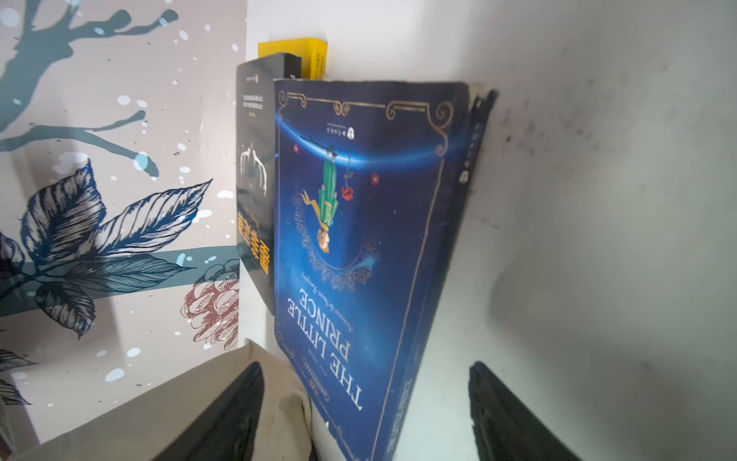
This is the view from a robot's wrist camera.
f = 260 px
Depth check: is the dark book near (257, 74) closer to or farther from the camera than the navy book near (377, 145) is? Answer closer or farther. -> Farther.
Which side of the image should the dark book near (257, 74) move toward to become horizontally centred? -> Right.
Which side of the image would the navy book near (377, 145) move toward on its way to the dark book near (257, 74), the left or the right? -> Left.
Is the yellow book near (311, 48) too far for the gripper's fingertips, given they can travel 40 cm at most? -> No.
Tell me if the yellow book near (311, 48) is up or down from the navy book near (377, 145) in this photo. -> Up.
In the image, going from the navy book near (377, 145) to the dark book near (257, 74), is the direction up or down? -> Up.
